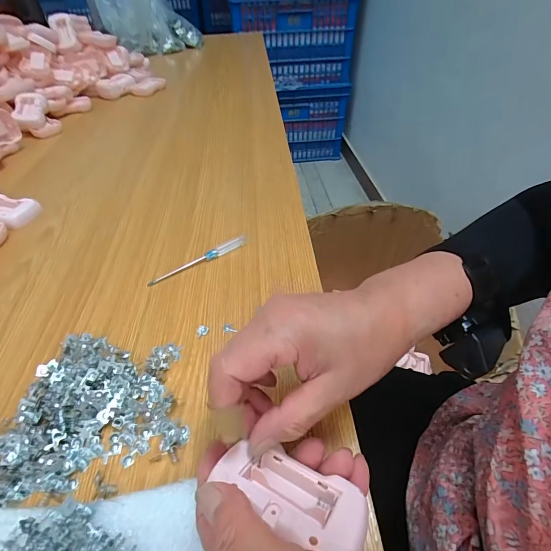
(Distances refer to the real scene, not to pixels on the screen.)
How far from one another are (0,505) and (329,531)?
0.219m

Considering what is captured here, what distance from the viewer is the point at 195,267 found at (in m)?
0.391

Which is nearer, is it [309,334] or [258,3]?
[309,334]

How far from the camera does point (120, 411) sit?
0.262 m

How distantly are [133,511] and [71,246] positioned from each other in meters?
0.323

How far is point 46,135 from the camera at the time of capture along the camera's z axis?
678mm

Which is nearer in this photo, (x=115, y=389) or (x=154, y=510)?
(x=154, y=510)

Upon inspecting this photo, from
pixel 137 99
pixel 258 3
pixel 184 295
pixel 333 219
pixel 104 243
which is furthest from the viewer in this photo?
pixel 258 3

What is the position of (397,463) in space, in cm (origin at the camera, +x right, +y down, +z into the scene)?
(15.1, 23.4, 42.3)

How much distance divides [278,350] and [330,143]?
6.645ft

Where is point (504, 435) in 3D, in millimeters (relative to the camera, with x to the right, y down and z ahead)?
(158, 111, 235)

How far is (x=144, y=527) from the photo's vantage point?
21.0 cm

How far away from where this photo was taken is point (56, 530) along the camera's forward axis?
0.201m

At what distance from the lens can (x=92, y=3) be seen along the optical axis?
1131 millimetres

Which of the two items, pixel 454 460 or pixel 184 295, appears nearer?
pixel 454 460

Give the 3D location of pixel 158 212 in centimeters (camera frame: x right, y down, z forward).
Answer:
(-16.0, -8.6, 46.6)

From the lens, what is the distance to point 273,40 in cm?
149.7

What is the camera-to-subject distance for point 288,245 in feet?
1.375

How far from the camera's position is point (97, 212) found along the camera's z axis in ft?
1.545

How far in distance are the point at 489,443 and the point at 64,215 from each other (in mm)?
549

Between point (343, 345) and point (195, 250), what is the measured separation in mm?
281

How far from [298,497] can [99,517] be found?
128 mm

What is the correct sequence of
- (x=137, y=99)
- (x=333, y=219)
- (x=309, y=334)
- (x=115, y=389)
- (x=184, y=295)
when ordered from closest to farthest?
(x=309, y=334)
(x=115, y=389)
(x=184, y=295)
(x=137, y=99)
(x=333, y=219)
